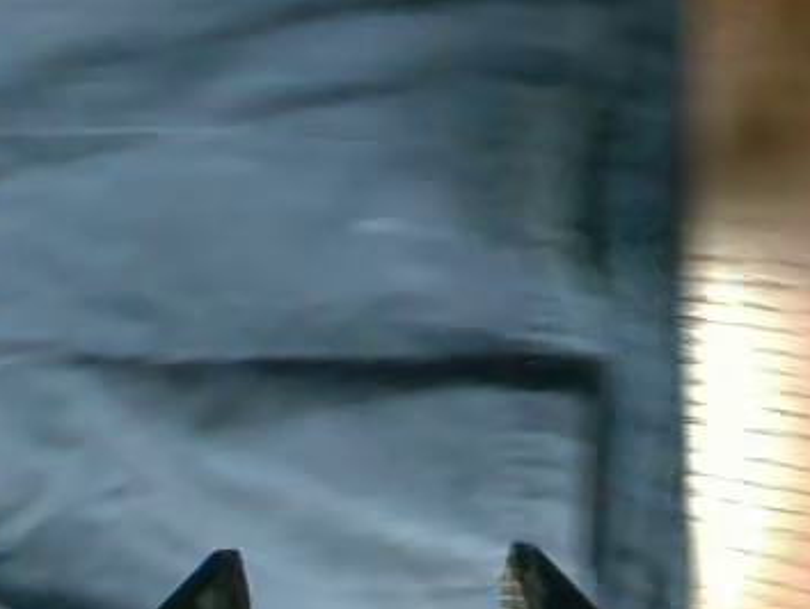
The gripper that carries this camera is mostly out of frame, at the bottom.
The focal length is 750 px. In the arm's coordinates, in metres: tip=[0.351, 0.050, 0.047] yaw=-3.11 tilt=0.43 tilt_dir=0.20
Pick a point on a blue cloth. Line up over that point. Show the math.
Blue cloth: pixel (161, 232)
Going straight down, the gripper lands at: (503, 373)
Offset right in the picture ≈ -0.081 m
Offset up in the picture ≈ 0.015 m
Picture right, in the arm's axes = (cos(yaw), sin(yaw)) = (cos(-3.11), sin(-3.11)) = (-1.000, -0.032)
Picture up, in the arm's axes = (-sin(yaw), cos(yaw)) = (0.032, -1.000)
Move = offset right × picture right + offset up × picture up = -0.081 × (-1.000, -0.032) + 0.015 × (0.032, -1.000) = (0.081, -0.012) m
New position = tip + move = (0.351, 0.050) + (0.081, -0.012) = (0.432, 0.038) m
Length of the move = √(0.081² + (-0.012)²) = 0.082 m
Lined up before moving (within 0.02 m)? 0.082 ≥ 0.02, so no
